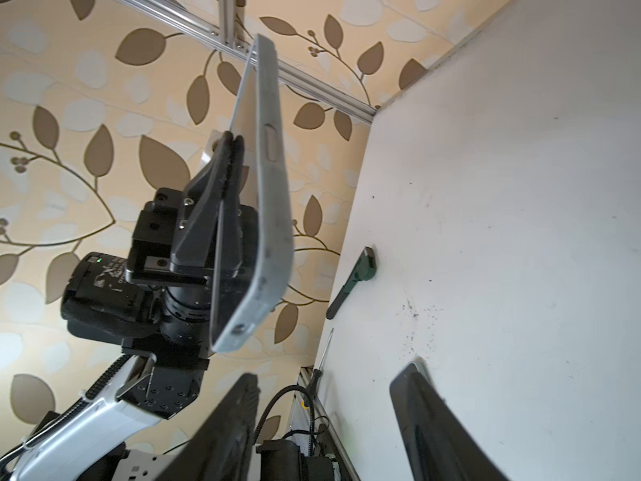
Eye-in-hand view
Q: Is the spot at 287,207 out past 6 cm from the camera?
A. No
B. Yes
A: B. Yes
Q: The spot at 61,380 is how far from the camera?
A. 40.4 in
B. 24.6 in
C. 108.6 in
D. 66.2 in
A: B. 24.6 in
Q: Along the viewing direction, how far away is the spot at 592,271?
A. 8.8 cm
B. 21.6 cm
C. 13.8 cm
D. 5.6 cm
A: B. 21.6 cm
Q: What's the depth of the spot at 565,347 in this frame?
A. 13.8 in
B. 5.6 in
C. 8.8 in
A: C. 8.8 in
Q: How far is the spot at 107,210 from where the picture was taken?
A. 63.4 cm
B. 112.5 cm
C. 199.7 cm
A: A. 63.4 cm
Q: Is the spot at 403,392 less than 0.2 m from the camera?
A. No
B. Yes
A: A. No
